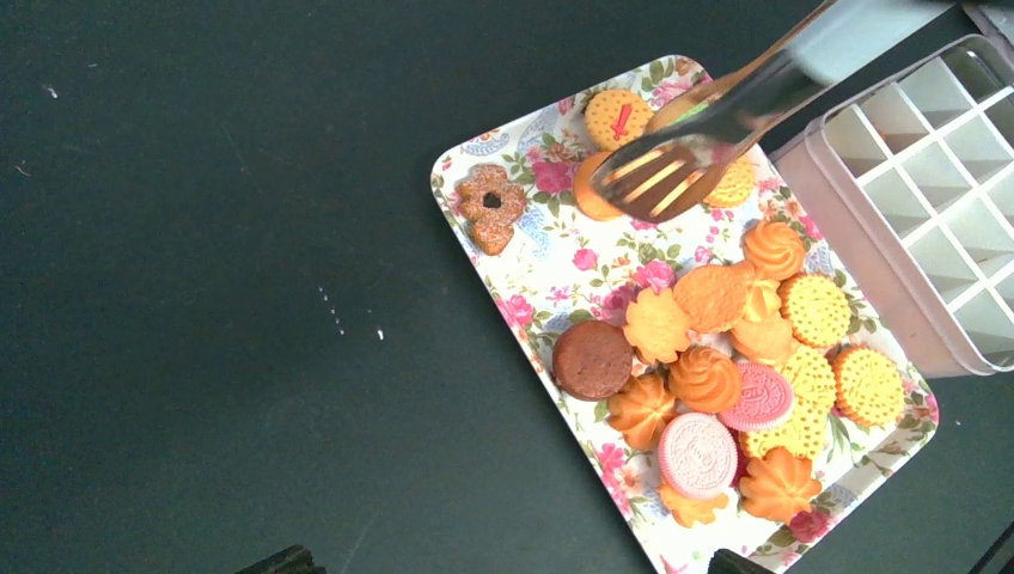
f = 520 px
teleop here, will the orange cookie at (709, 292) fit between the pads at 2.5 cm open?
no
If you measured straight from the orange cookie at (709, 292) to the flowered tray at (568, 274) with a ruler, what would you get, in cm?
8.4 cm
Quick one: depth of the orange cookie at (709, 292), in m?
0.308 m
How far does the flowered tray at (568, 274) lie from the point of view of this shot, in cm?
31.1 cm
